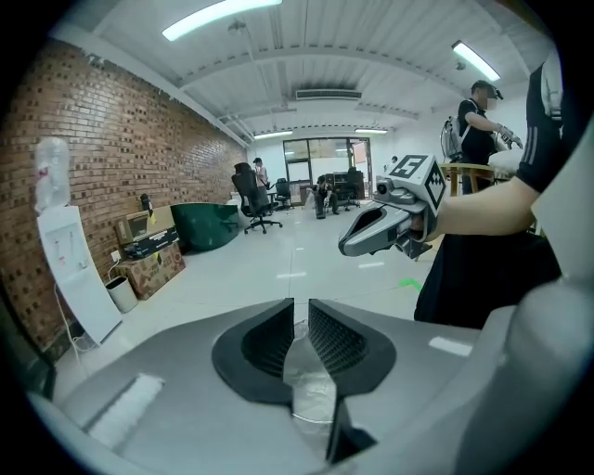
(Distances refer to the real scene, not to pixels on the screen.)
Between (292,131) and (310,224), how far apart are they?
361.3 centimetres

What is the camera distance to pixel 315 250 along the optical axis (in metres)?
1.424

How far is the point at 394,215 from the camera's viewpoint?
0.551ft

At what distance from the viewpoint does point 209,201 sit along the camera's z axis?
95.85 inches

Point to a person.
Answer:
[479, 121]

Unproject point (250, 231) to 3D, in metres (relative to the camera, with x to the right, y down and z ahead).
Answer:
(-0.884, -0.026, 2.431)

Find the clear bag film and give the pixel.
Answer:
(312, 380)

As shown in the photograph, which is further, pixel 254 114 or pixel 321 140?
pixel 321 140

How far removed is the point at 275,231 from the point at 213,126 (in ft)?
9.347

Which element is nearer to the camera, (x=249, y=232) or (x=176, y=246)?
(x=176, y=246)

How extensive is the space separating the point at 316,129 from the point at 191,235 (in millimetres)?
4700

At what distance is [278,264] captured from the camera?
121.8 cm

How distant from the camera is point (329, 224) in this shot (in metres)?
2.346

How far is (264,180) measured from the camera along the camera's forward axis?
372.5cm

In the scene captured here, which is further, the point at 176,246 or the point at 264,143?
the point at 264,143

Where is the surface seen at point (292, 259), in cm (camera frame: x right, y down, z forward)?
(-6.3, 24.7, 129.3)

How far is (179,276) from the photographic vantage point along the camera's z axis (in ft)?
3.664

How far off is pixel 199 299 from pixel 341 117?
16.114ft

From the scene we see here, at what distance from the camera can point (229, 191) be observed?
3.272 metres
